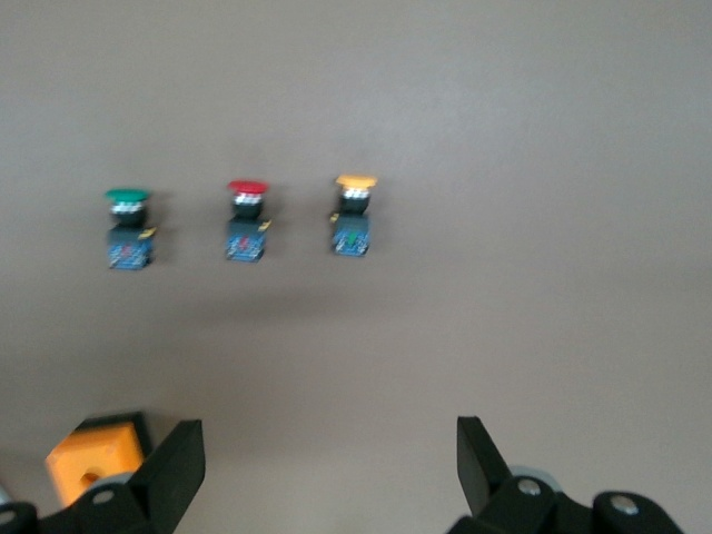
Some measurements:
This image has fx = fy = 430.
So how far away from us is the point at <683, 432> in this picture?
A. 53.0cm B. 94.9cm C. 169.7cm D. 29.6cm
A
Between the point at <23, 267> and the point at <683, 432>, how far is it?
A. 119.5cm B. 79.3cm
B
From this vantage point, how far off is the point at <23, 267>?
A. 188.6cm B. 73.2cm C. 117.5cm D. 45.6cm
D
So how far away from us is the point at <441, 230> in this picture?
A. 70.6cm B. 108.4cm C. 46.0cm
C
